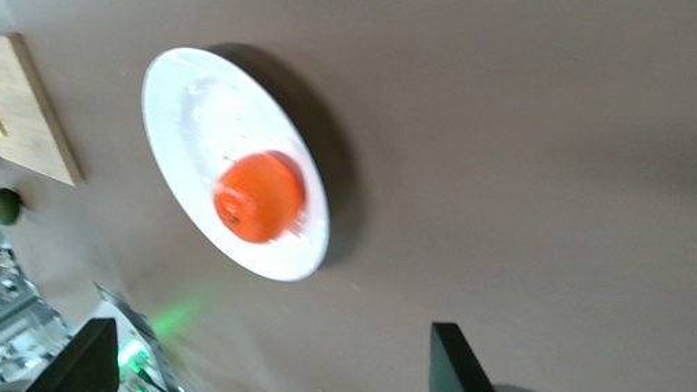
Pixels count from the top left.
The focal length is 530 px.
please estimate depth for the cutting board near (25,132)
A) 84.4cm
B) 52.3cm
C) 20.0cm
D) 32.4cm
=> A
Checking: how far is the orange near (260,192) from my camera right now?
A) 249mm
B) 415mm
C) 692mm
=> B
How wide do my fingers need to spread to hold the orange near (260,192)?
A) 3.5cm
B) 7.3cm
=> B
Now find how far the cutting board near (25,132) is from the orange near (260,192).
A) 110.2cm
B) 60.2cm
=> B
